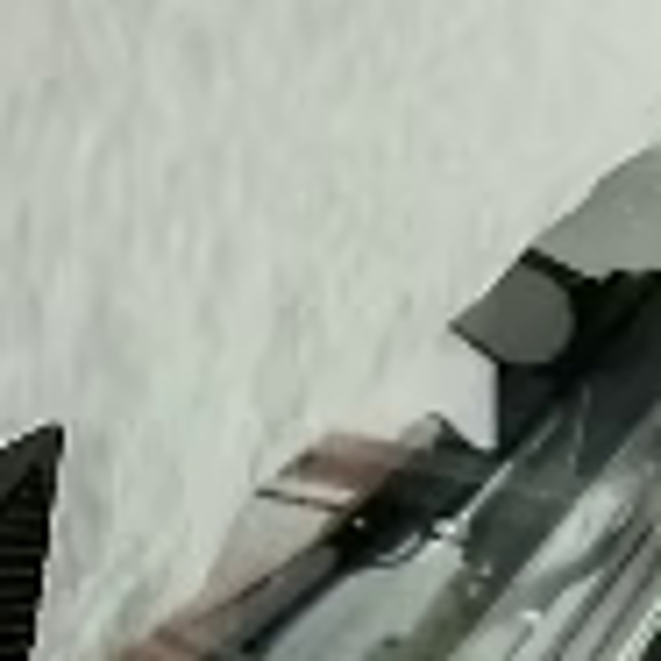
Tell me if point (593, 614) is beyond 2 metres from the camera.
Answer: no
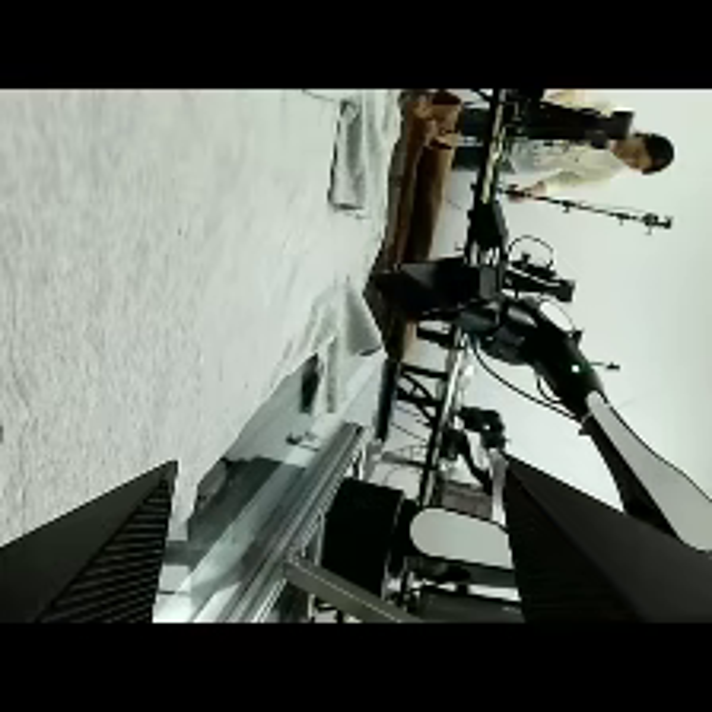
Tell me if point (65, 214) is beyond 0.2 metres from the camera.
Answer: yes
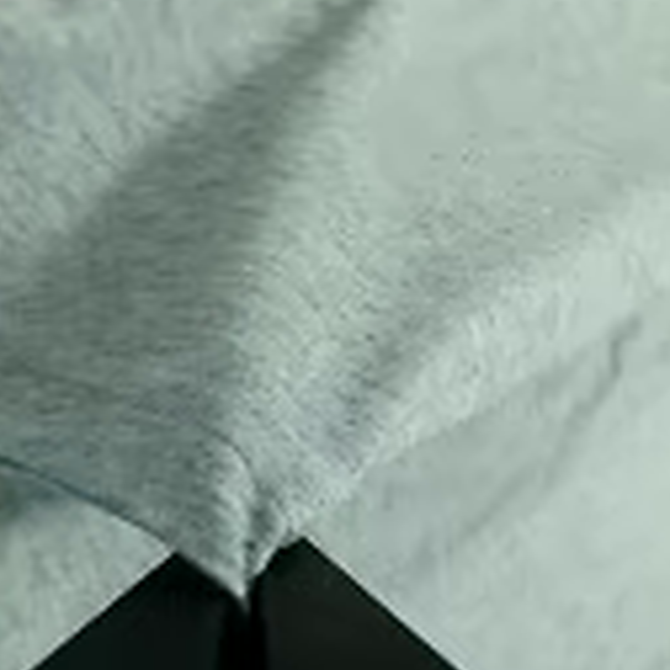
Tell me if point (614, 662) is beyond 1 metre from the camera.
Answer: no
